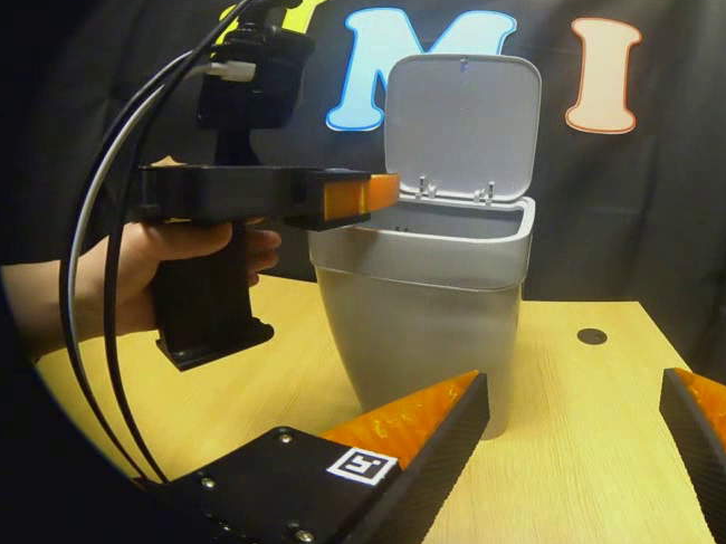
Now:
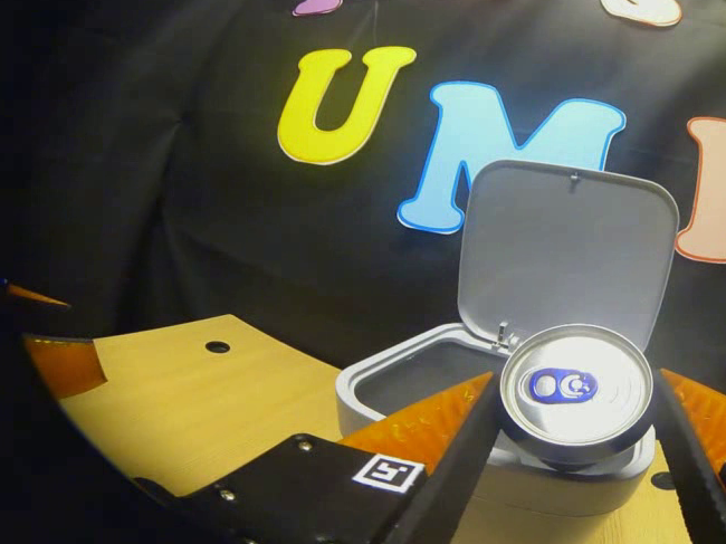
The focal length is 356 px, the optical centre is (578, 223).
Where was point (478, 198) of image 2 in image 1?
[392, 92]
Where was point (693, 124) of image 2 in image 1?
[576, 23]
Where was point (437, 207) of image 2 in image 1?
[359, 109]
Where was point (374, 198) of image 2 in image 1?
[304, 111]
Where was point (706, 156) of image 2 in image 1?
[588, 48]
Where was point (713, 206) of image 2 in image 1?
[597, 87]
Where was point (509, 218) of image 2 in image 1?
[420, 97]
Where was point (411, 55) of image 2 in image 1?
out of view
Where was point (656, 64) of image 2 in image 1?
out of view
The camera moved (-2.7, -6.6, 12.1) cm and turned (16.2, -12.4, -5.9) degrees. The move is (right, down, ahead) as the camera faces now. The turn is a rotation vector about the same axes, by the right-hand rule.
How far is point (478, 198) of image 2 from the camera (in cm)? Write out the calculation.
Match in image 1: (392, 92)
Lens distortion: too large to triangulate
Depth by eye ~ 32.1 cm
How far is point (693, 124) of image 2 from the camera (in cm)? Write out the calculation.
Match in image 1: (576, 23)
Lens distortion: too large to triangulate
Depth by eye ~ 61.2 cm
